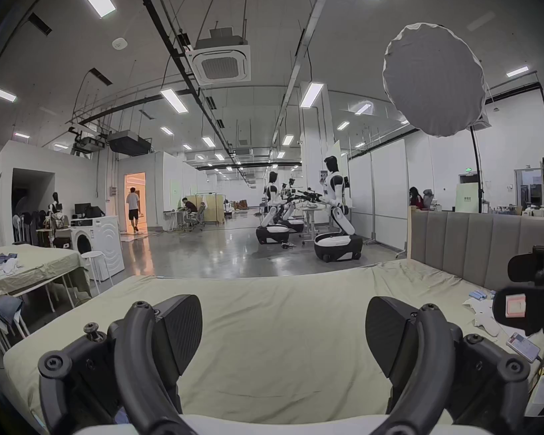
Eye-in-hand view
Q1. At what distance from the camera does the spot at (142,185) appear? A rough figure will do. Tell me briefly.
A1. The estimated depth of the spot at (142,185) from the camera is 22 feet.

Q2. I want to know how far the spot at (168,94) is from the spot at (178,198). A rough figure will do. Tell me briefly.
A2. Going straight from the spot at (168,94) to the spot at (178,198) covers 17 feet.

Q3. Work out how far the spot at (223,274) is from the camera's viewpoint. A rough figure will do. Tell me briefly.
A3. The depth of the spot at (223,274) is 8 feet.

